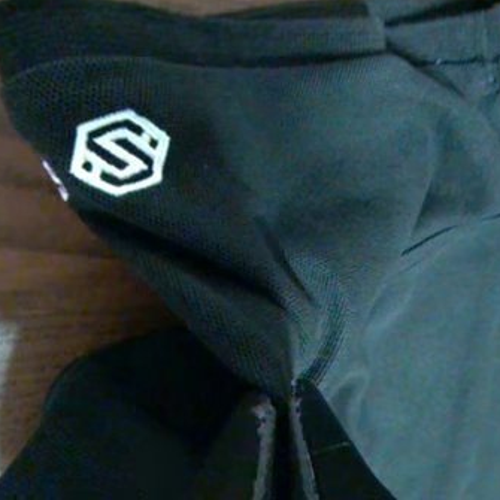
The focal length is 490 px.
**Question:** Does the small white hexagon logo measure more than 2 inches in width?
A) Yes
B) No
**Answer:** B

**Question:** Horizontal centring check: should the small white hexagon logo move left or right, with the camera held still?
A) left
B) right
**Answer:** B

